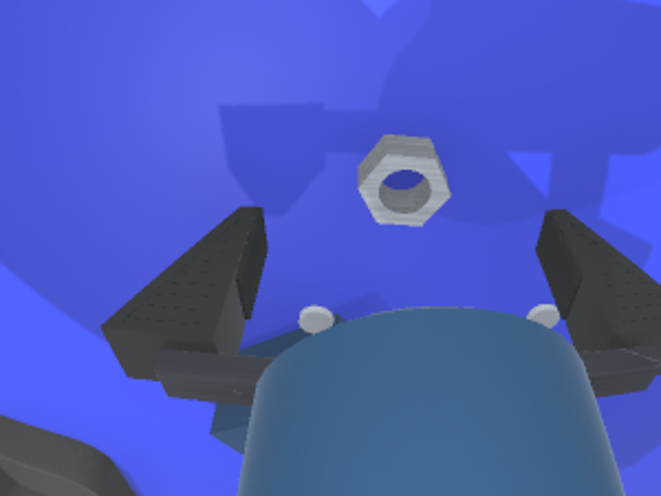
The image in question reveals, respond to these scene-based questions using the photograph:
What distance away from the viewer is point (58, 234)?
0.465ft

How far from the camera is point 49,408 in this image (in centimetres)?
22.6

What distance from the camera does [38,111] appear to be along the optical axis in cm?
11.3

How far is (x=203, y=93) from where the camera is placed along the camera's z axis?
0.356 ft

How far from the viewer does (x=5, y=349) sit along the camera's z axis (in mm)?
193

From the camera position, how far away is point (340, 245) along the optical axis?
0.137 metres

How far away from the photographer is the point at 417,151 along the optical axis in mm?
107
